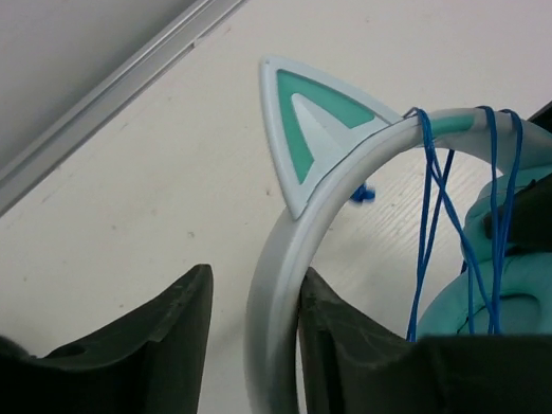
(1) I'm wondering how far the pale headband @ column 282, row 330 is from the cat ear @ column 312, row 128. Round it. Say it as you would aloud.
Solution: Six centimetres
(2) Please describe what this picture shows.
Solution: The picture shows dark gripper fingers at a curved white headband with a white and green ear-like piece and blue strings looped over it, above a pale surface, with a teal padded item at the right and a metallic rail at the upper left.
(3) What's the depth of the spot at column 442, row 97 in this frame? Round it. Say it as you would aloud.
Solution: Forty-three centimetres
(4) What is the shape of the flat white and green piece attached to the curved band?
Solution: Roughly triangular.
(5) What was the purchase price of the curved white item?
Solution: The price of the curved white item cannot be determined from the photo.
